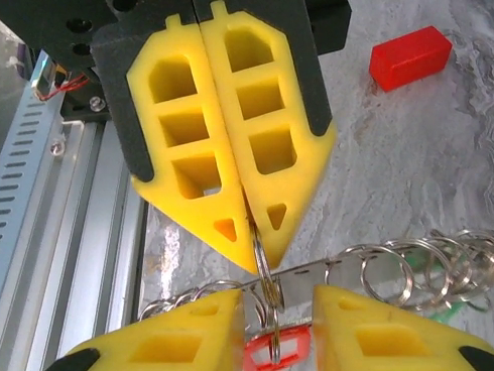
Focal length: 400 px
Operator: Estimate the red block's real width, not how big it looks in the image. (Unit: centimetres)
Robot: About 3.9 centimeters across.
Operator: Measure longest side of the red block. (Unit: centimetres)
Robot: Roughly 6.8 centimeters.
